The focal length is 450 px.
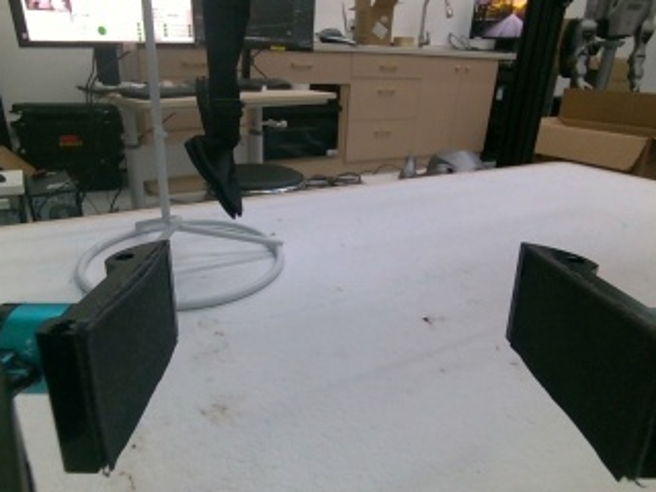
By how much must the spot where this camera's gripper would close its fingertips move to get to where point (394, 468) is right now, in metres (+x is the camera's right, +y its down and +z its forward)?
(0.022, 0.074, 0.051)

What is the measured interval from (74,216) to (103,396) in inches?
67.94

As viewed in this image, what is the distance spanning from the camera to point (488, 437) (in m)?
0.182

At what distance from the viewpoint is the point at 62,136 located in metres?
2.410

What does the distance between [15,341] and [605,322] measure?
0.097m

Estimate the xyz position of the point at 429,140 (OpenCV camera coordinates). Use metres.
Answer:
(0.616, -0.646, 2.766)

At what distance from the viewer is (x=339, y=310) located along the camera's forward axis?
0.865ft

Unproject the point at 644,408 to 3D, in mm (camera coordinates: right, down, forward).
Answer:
(47, 24, 69)

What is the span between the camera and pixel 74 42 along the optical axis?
1.434 meters

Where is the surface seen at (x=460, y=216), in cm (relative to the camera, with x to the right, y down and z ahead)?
(12.6, -2.8, 43.4)

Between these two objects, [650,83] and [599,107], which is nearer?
[599,107]

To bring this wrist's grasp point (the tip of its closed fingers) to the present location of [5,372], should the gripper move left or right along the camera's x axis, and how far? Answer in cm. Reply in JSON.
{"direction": "left", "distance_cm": 4.6}

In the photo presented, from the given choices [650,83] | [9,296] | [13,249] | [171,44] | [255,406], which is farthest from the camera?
[650,83]

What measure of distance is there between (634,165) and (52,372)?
5.501 feet

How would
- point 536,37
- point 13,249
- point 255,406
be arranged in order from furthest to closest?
point 536,37, point 13,249, point 255,406

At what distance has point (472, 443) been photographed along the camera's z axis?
17.8cm

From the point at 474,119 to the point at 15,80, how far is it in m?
2.833

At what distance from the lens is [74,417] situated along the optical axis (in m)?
0.063

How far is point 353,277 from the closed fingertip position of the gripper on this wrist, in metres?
0.190

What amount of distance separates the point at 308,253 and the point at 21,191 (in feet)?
4.737

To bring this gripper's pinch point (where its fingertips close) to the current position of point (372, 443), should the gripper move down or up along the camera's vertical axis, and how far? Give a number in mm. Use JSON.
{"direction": "down", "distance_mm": 70}

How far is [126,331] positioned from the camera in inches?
2.86

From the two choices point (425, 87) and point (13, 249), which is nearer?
point (13, 249)

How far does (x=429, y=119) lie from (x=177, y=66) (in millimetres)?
1487

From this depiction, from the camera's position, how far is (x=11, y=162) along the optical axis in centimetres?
221.5

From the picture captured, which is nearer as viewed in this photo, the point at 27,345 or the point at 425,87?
the point at 27,345

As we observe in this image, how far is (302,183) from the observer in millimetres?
1370
